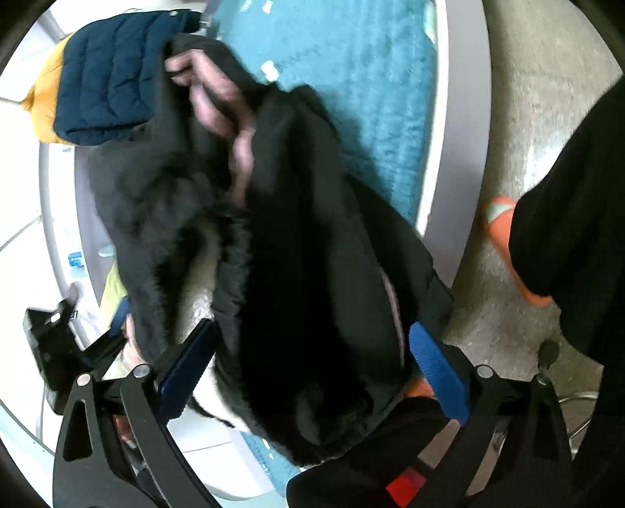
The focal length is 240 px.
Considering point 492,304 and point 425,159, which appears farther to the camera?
point 492,304

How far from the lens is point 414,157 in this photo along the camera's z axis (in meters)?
0.187

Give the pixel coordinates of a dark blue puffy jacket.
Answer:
[113,74]

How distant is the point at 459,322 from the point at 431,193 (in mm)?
624

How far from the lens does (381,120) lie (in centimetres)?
19.4

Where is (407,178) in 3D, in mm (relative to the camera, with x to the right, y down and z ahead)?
(85, -69, 197)

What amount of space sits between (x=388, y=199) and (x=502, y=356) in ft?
2.255

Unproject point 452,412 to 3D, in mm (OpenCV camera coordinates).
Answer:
(50, 56, 62)

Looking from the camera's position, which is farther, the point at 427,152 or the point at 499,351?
the point at 499,351

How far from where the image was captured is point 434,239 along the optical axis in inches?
9.10

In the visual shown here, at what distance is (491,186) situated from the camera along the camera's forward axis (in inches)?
19.68

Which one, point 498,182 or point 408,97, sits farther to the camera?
point 498,182

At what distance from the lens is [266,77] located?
0.331 metres

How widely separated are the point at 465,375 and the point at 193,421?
1341 millimetres

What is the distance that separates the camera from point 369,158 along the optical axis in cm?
21.5

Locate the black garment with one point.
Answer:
(296, 273)

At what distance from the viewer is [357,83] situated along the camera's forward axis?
0.665 ft

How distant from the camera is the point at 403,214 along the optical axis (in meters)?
0.210

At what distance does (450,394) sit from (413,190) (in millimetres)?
176
